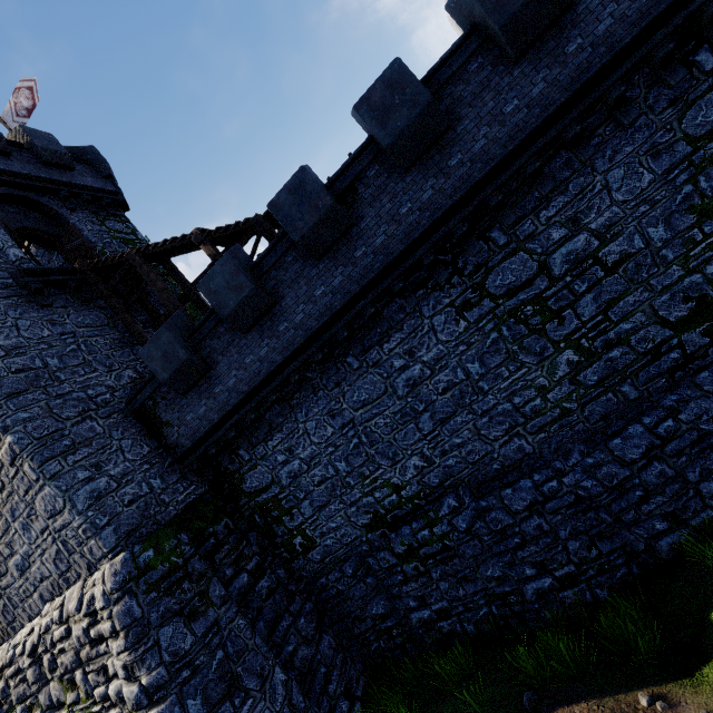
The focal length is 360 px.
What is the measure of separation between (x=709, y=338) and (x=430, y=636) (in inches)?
419

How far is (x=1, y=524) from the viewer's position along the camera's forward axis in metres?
10.7

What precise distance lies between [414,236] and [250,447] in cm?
827

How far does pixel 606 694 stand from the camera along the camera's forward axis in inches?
252

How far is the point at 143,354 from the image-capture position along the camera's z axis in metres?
10.7

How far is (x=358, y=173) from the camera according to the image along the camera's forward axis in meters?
8.70

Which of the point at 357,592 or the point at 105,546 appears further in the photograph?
the point at 357,592

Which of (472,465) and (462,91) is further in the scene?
(472,465)

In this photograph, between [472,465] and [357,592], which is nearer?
[472,465]

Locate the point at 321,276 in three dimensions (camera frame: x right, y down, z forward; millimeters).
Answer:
(-937, -2128, 9523)

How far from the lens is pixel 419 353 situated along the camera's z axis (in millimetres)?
9828

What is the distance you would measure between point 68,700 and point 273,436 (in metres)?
8.99

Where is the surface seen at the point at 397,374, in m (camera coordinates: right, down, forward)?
(1.15, 0.52, 10.09)

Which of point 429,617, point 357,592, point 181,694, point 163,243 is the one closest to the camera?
point 181,694

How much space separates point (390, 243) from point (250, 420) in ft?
22.1

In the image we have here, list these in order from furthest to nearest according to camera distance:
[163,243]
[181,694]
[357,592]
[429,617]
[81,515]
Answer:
[163,243], [357,592], [429,617], [81,515], [181,694]

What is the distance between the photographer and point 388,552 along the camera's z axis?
1098cm

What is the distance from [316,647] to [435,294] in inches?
432

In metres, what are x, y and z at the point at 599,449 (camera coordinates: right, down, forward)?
(6.11, 2.34, 8.95)

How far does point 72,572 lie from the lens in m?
10.2

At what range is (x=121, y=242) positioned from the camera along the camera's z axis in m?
16.8

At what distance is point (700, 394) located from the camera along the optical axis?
810 centimetres

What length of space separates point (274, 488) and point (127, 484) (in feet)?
14.1
